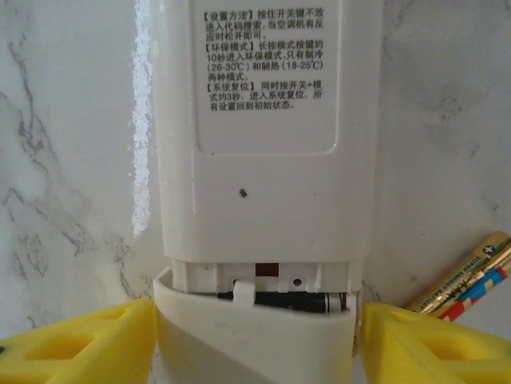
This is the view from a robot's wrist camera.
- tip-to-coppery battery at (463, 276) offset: 5.6 cm to the right, 1.6 cm up, 0.1 cm back
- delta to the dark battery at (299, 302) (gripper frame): 1.1 cm to the right, 1.3 cm up, 0.8 cm back
